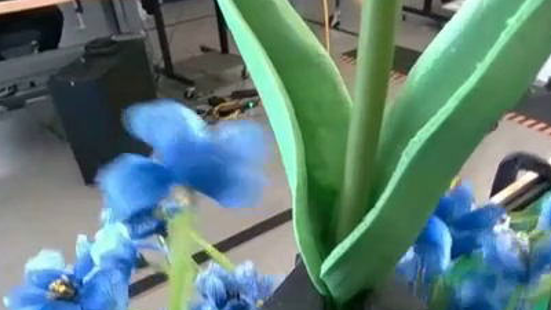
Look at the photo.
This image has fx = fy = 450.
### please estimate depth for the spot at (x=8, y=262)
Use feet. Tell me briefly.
That's 5.9 ft.

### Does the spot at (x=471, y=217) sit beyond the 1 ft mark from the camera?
no

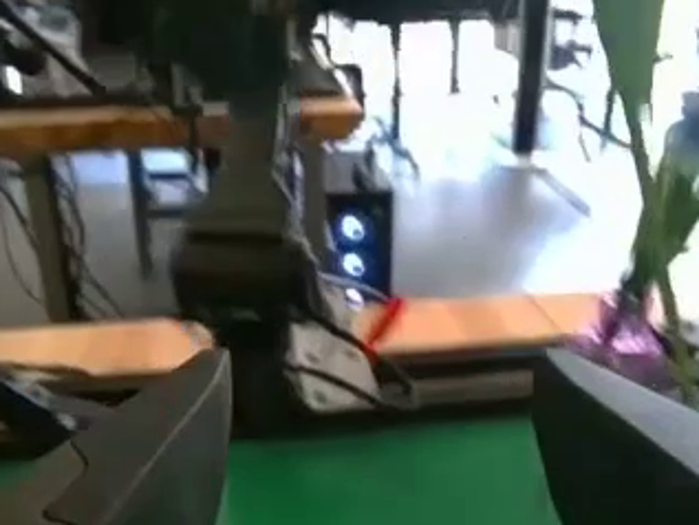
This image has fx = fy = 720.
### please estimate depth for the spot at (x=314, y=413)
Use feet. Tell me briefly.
That's 1.6 ft.

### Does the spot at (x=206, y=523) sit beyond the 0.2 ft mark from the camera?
yes

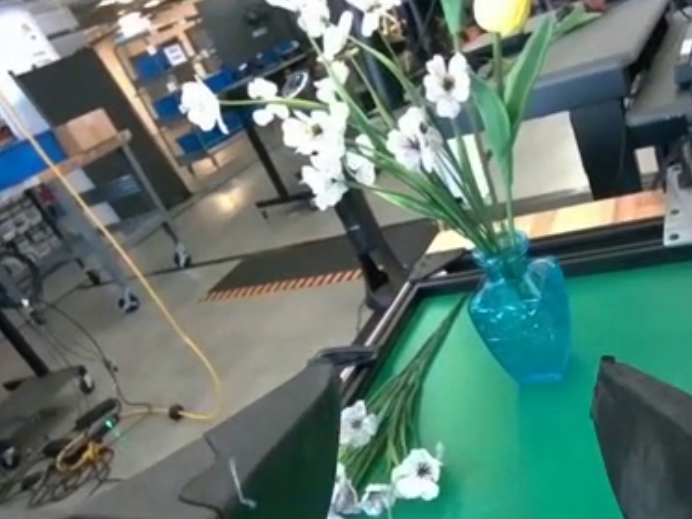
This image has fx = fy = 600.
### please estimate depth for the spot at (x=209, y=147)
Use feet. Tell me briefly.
That's 19.5 ft.

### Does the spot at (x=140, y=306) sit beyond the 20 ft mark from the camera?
no

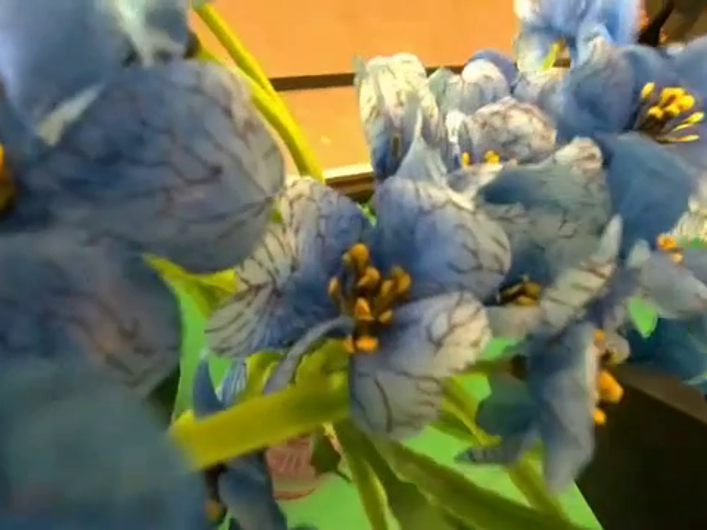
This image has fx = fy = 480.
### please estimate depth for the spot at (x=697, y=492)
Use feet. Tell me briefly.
That's 0.2 ft.

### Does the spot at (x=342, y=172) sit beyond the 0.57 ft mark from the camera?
yes

